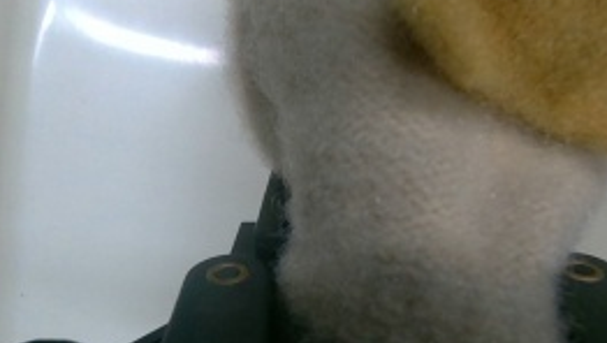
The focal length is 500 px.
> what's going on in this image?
it's a close-up of a fuzzy grey and golden-brown item at a black gripper, in front of a smooth white surface with a bright reflection.
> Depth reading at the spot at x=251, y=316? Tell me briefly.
7.0 centimeters or so.
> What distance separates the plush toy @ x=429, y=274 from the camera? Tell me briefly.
Roughly 6.1 centimeters.
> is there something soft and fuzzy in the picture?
yes, there is
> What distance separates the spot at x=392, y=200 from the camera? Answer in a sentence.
The depth is 6.3 centimeters.
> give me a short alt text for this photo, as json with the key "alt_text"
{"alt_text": "close-up of fuzzy grey and golden-brown material by a black gripper, with a shiny white surface behind"}
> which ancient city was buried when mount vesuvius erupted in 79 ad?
pompeii was buried by the eruption, along with nearby herculaneum.
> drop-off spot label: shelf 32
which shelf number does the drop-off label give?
shelf 32
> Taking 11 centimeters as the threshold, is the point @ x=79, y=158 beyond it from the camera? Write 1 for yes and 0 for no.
1
